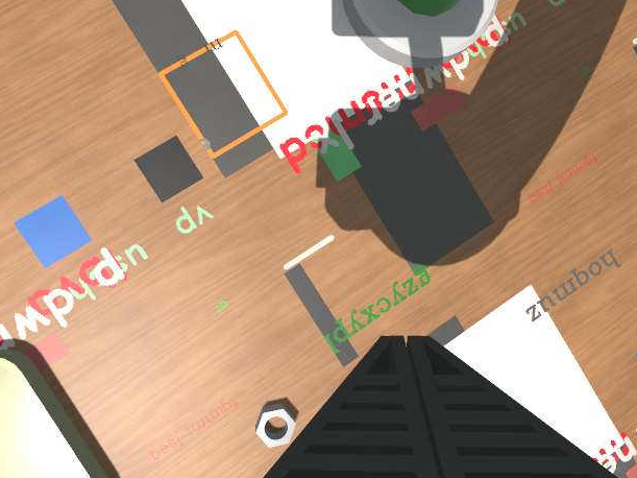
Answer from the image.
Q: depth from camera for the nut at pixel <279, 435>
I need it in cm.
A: roughly 28.7 cm
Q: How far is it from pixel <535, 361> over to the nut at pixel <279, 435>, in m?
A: roughly 0.162 m
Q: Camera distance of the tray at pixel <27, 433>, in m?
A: roughly 0.269 m
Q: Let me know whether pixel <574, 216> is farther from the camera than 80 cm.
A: nope
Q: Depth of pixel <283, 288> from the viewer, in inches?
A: roughly 11.6 in
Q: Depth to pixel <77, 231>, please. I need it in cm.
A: roughly 27.6 cm
